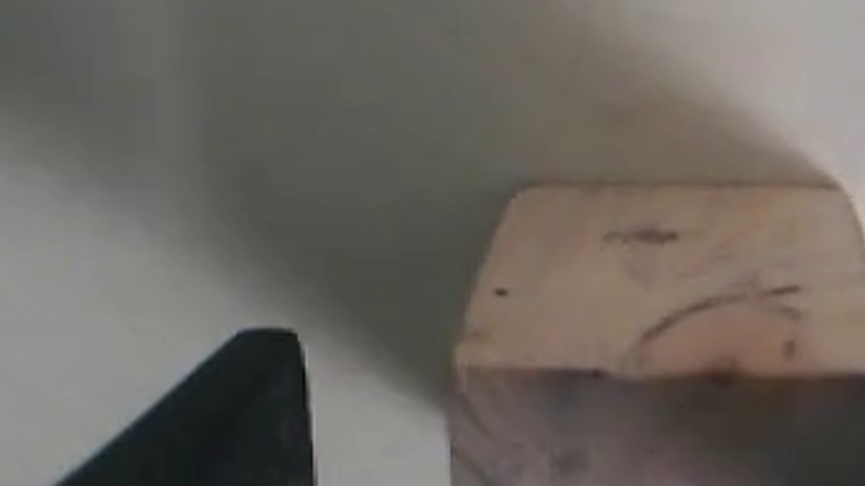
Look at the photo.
> The distance from the gripper fingertips to the small cube near (683, 449) is what? I need it in m. Number only.
0.014
